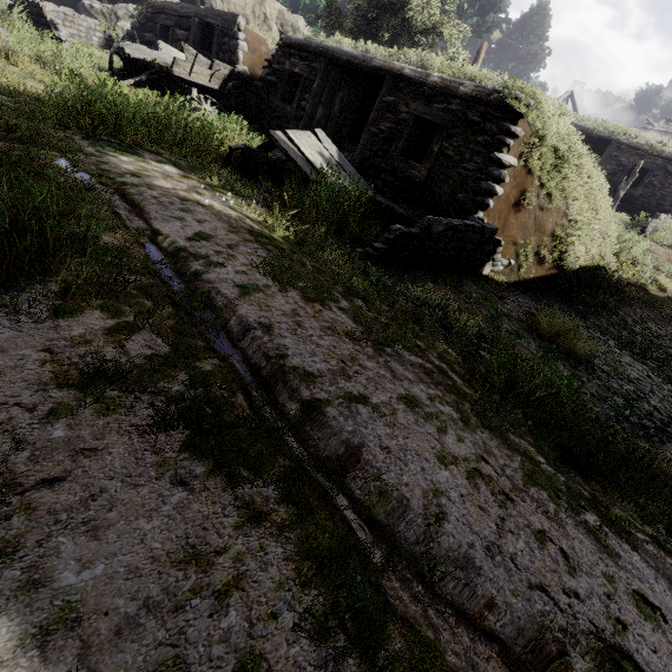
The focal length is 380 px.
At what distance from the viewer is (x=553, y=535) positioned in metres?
2.18

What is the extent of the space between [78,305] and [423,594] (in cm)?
247

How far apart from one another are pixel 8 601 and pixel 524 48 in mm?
63818

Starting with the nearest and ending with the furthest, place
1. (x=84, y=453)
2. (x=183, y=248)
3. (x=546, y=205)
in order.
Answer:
(x=84, y=453) < (x=183, y=248) < (x=546, y=205)

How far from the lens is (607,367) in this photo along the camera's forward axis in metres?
5.34

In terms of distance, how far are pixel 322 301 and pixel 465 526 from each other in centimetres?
220

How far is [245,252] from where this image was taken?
12.7 ft

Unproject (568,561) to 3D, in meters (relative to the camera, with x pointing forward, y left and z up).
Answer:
(2.06, -1.29, -1.25)

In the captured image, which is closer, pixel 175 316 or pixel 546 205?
pixel 175 316

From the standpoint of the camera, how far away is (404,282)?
207 inches

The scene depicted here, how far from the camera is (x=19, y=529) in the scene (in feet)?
4.37

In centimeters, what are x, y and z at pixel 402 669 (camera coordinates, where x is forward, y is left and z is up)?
(141, -25, -123)

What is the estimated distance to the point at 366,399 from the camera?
2.63 metres

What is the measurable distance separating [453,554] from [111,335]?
88.0 inches

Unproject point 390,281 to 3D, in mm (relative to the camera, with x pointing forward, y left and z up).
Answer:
(4817, -710, 708)

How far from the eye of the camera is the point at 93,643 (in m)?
1.17

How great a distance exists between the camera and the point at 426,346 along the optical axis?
365 cm

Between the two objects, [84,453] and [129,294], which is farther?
[129,294]

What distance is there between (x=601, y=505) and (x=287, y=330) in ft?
8.31

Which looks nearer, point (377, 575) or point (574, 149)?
point (377, 575)

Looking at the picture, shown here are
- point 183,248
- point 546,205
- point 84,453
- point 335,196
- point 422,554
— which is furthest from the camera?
point 546,205

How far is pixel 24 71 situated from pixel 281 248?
660 cm

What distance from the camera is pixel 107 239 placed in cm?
315
